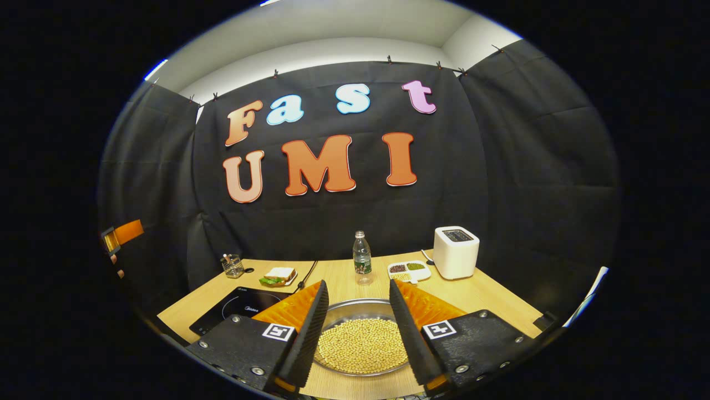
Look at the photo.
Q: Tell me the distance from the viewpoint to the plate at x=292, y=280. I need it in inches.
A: about 22.3 inches
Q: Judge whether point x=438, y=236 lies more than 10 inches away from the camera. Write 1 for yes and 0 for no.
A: 1
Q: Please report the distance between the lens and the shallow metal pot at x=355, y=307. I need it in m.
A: about 0.377 meters
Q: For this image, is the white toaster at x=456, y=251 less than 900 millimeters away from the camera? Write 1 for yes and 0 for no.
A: 1
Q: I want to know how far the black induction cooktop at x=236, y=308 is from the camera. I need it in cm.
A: about 31.7 centimeters
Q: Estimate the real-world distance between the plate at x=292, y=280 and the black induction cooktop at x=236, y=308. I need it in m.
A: about 0.267 meters
